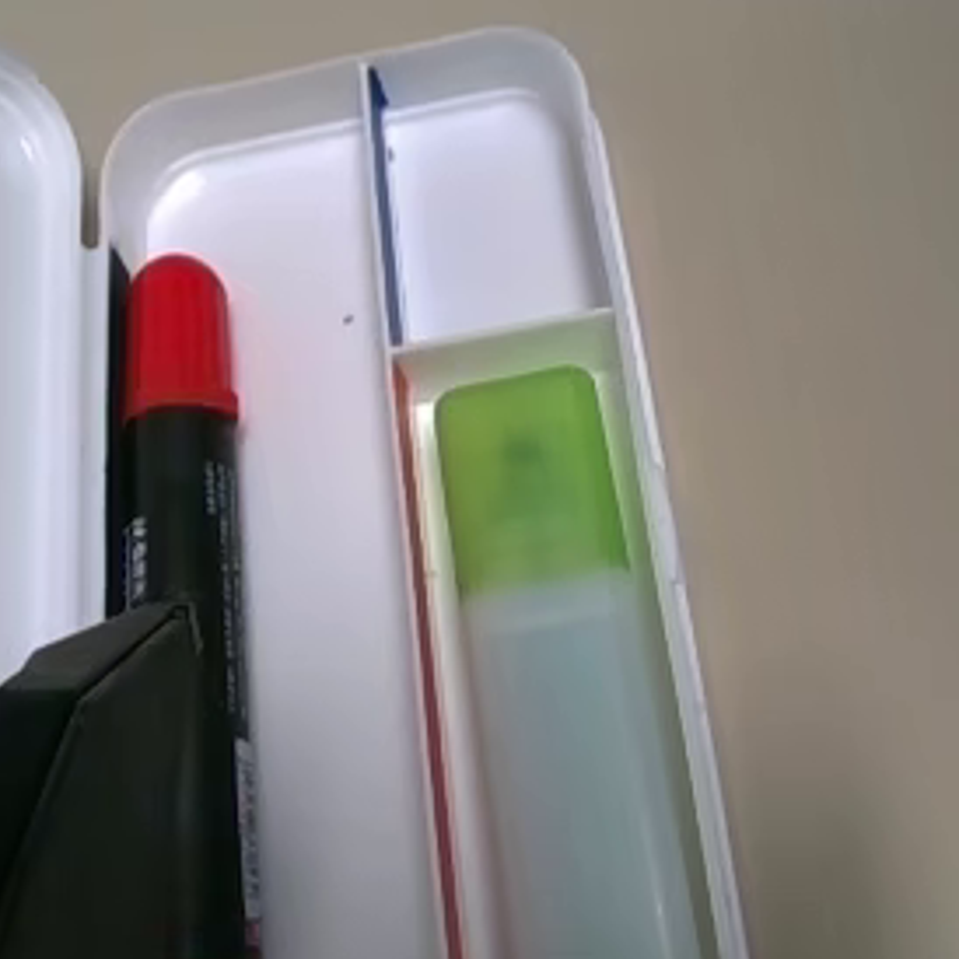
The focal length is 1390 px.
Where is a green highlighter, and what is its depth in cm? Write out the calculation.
Pixel: (558, 631)
Opposite edges: (487, 786), (674, 761)
Span in the image = sqrt((674 - 487)^2 + (786 - 761)^2) = 189 px
True span ≈ 2.7 cm
Distance = focal length * true span / span in the image = 1390 * 2.7 / 189 = 19.9 cm
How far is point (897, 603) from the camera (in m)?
0.207
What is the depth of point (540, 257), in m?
0.237
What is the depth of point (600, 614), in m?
0.210
